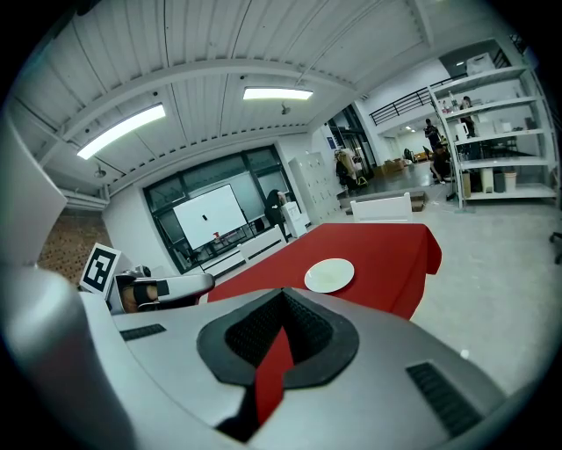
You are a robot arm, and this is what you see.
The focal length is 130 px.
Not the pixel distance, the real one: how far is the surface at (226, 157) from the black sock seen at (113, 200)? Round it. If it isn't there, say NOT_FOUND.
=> NOT_FOUND
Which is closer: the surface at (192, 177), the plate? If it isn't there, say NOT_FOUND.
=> The plate.
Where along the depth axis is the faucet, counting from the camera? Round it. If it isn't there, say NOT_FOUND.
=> NOT_FOUND
